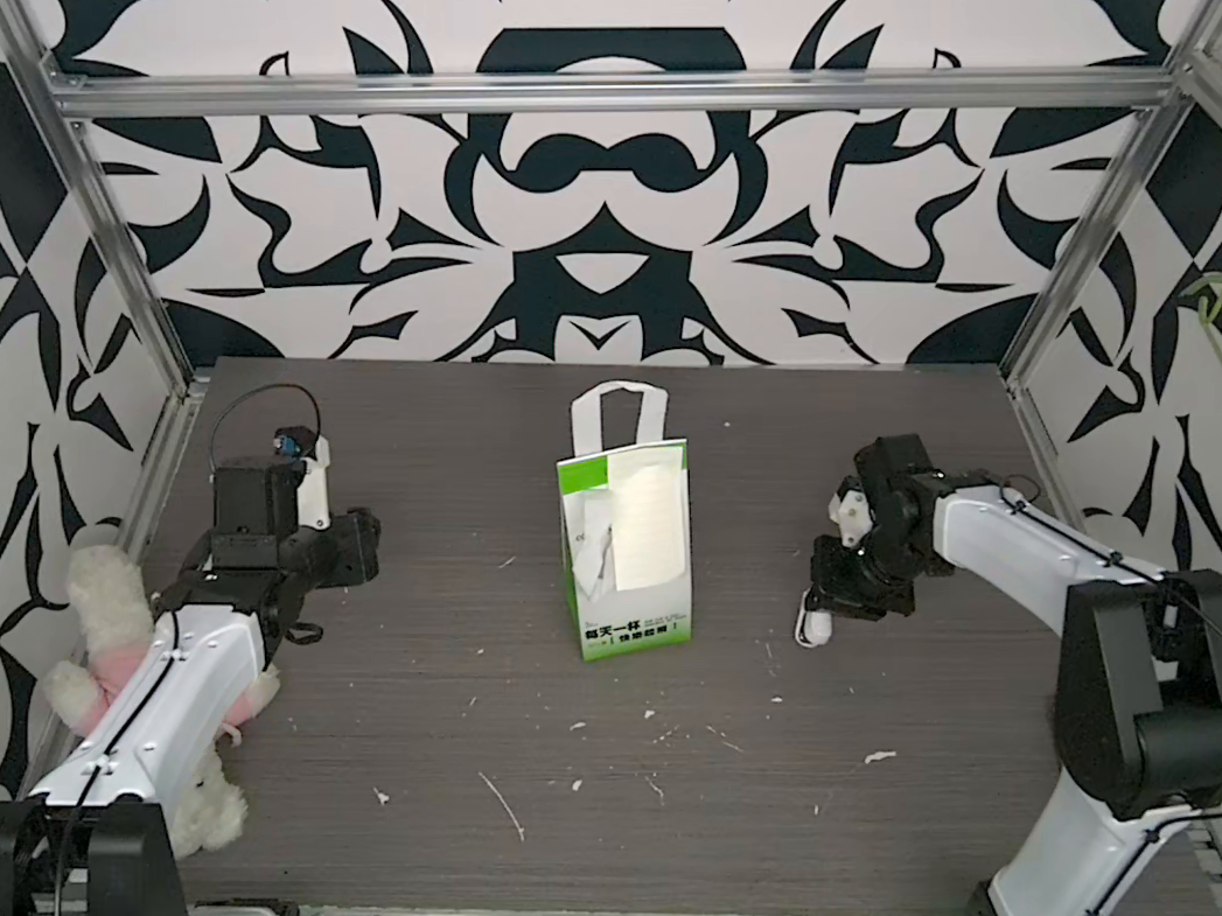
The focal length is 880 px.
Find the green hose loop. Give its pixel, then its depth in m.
(1205, 282), 0.909 m
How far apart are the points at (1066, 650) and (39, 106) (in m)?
1.067
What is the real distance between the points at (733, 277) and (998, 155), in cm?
33.0
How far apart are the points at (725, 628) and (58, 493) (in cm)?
76.1
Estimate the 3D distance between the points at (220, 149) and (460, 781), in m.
0.745
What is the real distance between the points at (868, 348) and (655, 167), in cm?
43.6
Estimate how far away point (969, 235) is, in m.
1.112
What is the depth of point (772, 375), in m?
1.259
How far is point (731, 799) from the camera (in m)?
0.868
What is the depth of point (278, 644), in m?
0.645
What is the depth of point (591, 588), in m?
0.803
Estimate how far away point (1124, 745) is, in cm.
49.2
